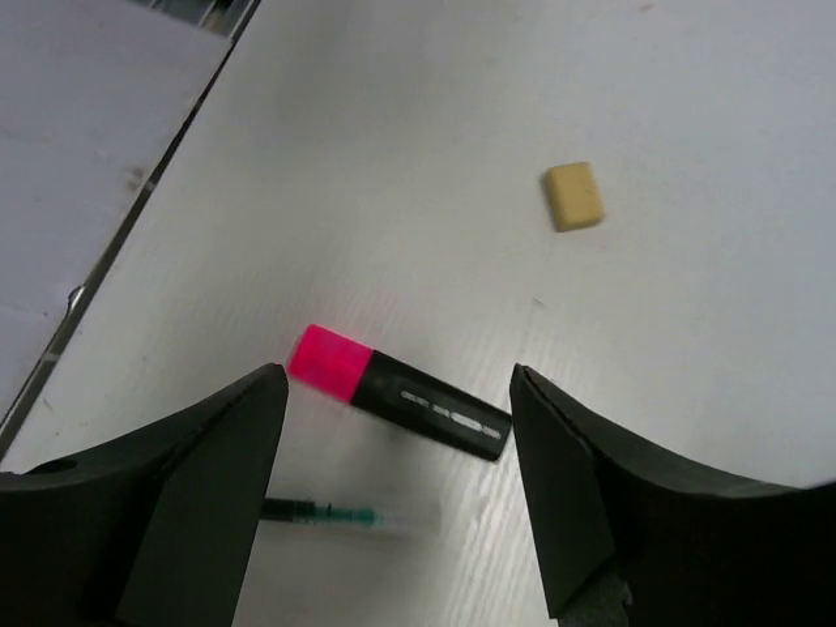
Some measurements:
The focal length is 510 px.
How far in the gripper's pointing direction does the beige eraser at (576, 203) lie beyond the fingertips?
13.0 cm.

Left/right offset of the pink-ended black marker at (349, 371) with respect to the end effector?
2.5 cm to the left.

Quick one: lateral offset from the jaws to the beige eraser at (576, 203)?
8.6 cm to the right.

